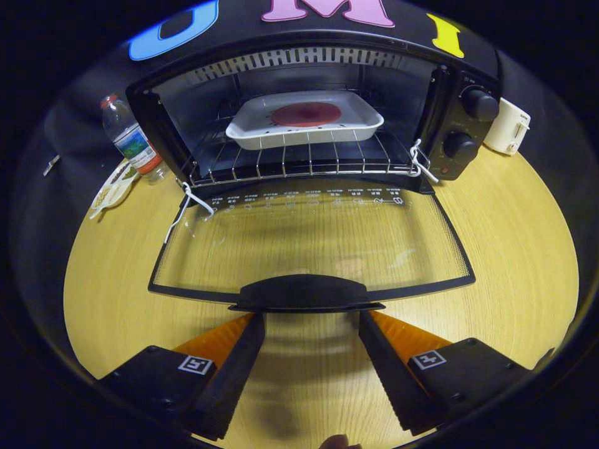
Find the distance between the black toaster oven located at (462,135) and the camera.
Approximately 13.4 cm.
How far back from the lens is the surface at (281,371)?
Approximately 12.6 cm.
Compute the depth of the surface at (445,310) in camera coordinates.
Approximately 13.8 cm.
